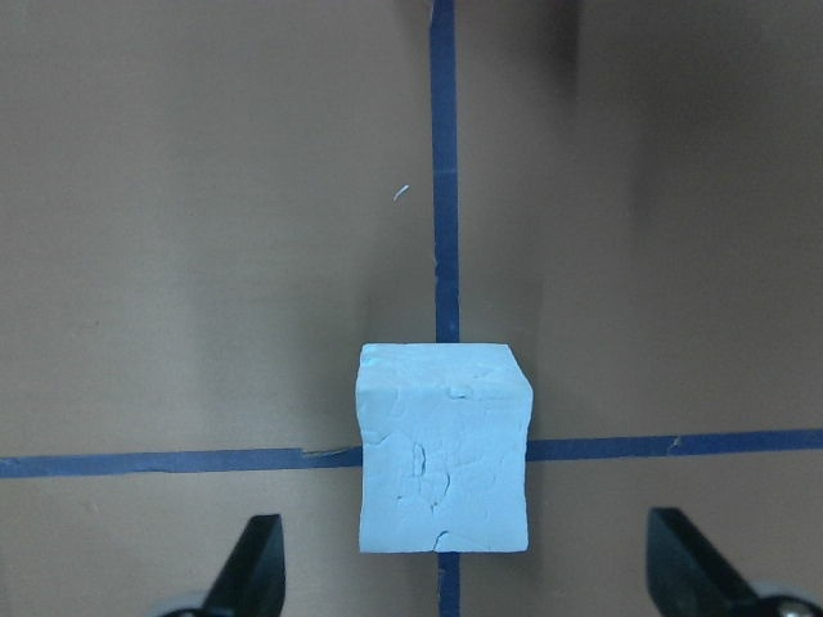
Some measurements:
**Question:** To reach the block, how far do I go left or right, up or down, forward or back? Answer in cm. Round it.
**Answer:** Left 0 cm / up 2 cm / forward 3 cm.

